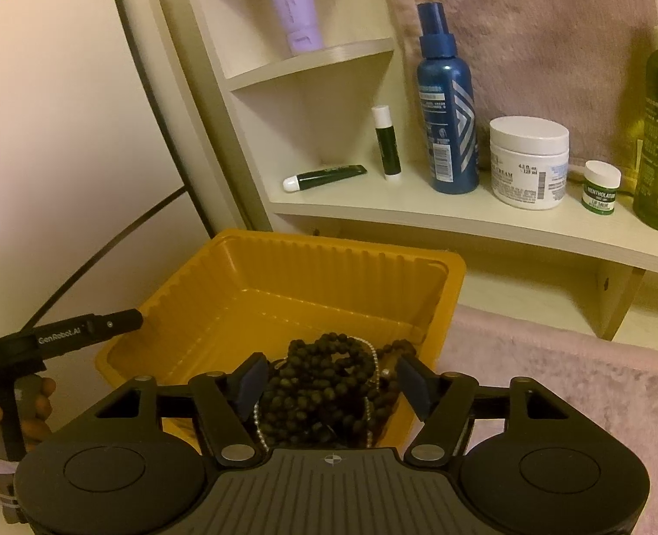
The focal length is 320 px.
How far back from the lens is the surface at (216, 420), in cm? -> About 6.6 cm
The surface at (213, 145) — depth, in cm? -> About 44.0 cm
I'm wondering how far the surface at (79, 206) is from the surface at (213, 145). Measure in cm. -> About 21.5 cm
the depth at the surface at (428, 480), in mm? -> About 47 mm
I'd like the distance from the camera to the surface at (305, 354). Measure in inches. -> About 8.7 in
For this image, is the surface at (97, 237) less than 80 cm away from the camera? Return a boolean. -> True
